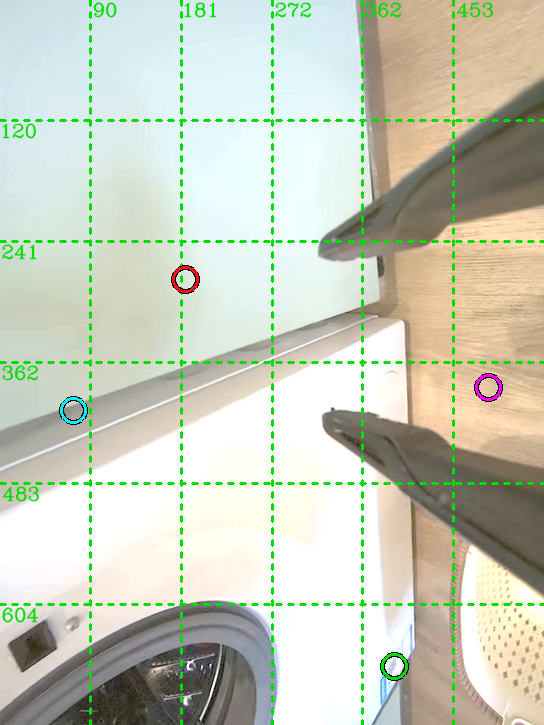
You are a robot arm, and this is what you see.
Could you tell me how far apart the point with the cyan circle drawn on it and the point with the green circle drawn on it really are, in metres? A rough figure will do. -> about 0.69 m
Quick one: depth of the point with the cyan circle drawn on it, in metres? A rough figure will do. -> about 0.21 m
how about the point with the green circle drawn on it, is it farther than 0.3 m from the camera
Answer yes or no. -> yes
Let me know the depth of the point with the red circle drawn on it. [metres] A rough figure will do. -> about 0.25 m
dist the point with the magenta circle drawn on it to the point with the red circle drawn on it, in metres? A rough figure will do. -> about 0.41 m
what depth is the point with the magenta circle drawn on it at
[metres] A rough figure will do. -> about 0.46 m
